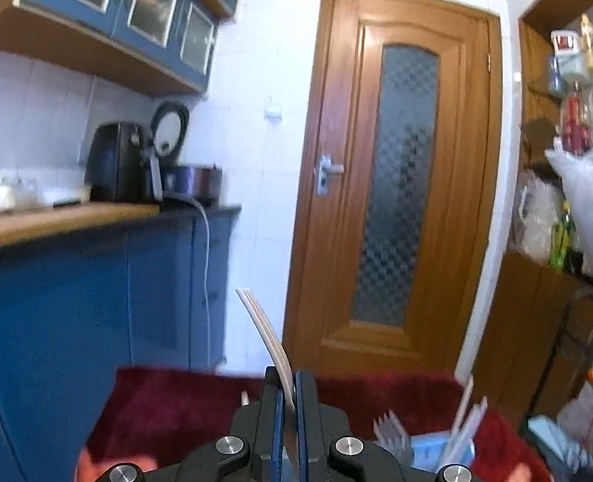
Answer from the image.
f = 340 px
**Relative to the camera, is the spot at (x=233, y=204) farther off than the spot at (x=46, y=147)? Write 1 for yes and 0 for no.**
1

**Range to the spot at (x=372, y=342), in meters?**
~1.51 metres.

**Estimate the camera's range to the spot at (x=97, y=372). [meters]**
~0.69 metres.

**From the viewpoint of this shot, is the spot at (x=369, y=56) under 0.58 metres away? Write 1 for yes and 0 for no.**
0

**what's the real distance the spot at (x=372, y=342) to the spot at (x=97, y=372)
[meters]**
~1.18 metres.

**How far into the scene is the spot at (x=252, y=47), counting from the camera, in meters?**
~1.45 metres.

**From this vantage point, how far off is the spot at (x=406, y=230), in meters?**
~1.43 metres.

